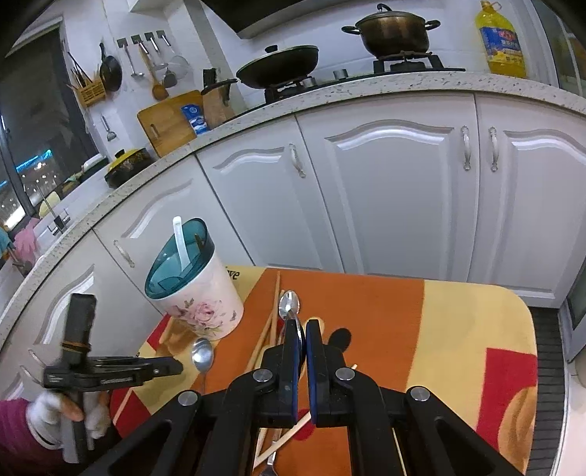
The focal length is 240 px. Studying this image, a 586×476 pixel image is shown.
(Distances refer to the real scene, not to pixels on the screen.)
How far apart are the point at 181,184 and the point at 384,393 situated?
34.74 inches

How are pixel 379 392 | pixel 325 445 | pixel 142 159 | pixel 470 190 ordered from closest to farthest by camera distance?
pixel 379 392
pixel 325 445
pixel 470 190
pixel 142 159

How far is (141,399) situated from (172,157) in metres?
0.728

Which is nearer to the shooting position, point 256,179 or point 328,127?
point 328,127

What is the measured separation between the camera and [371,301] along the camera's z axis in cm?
28.6

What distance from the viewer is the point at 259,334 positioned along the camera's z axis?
11.96 inches

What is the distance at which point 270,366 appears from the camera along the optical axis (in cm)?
8.2

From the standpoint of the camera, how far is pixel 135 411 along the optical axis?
0.773 ft

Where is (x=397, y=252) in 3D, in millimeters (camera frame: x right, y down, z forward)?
(324, 39, 692)

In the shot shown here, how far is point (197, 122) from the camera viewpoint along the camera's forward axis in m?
1.038

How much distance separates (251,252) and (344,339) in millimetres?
864

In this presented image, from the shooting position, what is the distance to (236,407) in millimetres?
58

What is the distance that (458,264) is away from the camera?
597 mm

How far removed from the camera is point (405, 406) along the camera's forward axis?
0.185ft

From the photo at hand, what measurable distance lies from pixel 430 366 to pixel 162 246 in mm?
809

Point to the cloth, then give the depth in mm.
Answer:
(450, 320), 219 mm

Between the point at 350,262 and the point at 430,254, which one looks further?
the point at 350,262

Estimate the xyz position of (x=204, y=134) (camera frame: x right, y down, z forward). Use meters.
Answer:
(-0.293, -0.354, 0.715)
